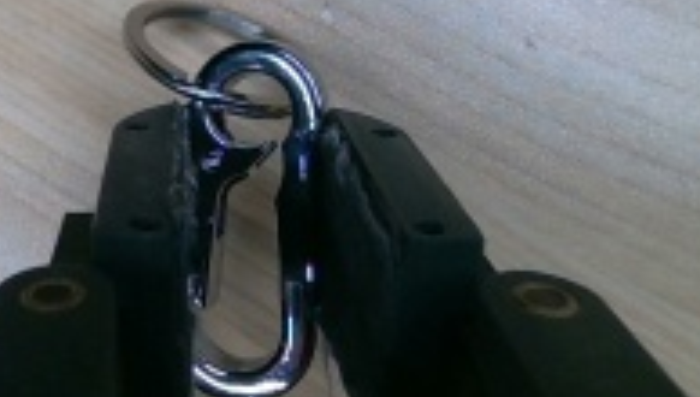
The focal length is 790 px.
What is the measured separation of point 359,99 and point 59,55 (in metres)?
0.049

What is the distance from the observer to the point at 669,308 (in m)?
0.140

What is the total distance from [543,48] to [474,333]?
6.9 cm

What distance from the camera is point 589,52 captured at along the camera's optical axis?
135 millimetres

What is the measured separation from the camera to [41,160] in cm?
12.0

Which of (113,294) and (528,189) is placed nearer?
(113,294)

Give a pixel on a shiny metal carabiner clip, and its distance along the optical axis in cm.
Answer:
[257, 240], 11.2 cm

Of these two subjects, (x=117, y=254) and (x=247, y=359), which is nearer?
(x=117, y=254)

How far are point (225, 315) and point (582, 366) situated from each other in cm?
5.6

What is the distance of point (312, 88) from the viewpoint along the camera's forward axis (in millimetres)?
111

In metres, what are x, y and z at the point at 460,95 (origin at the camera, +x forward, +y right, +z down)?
(0.131, 0.017, -0.017)

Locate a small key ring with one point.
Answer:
(193, 48)

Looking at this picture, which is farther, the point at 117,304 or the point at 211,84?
the point at 211,84

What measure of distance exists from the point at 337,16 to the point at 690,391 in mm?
84

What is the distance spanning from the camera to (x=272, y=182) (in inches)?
4.41

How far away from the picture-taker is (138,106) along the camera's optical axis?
0.395 ft

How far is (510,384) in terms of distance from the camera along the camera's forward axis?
70 millimetres

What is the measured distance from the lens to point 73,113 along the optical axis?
120mm

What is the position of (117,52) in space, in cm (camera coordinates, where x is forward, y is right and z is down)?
(12.1, -3.7, -2.3)
